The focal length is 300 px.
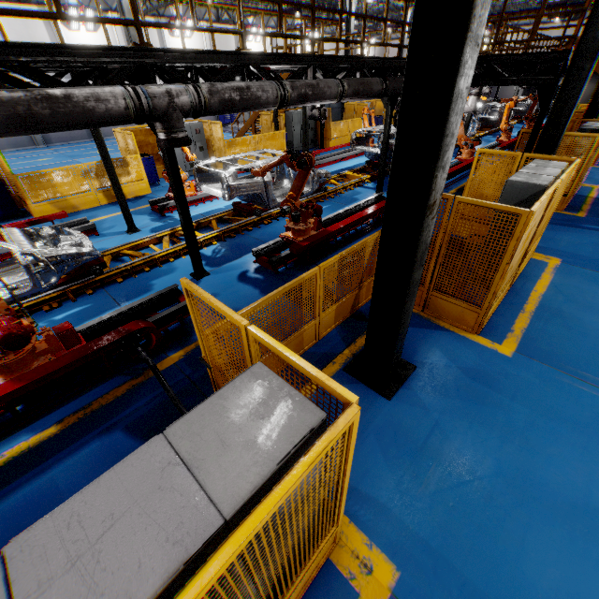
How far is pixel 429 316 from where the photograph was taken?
5.75 m

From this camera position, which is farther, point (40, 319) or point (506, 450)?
point (40, 319)

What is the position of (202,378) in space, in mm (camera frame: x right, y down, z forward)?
(-1516, 1238, 4688)

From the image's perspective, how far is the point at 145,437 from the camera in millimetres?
3932

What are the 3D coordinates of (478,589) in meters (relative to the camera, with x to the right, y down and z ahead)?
(1.62, 2.61, 2.70)

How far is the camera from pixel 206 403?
1.78 metres

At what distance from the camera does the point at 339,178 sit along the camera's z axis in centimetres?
1317

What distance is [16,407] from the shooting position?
4.26 meters

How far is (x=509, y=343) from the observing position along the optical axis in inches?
203

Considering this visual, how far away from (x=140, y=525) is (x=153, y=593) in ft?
0.84

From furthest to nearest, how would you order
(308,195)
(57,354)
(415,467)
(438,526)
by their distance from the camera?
(308,195) > (57,354) > (415,467) > (438,526)

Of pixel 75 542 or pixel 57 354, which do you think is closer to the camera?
pixel 75 542

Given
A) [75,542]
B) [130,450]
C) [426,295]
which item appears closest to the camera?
[75,542]

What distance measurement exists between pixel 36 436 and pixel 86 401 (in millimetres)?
645

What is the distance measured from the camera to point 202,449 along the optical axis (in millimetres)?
1558

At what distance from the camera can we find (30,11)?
12.2 ft

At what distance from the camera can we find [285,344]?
457 cm

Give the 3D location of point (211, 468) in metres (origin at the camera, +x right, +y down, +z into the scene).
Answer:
(-0.43, 0.84, 1.48)

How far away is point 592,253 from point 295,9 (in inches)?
1049

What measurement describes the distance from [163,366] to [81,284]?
3.38m

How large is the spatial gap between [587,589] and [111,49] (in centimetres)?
843

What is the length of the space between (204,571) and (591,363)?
6.15 meters

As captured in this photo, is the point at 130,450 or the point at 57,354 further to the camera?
the point at 57,354
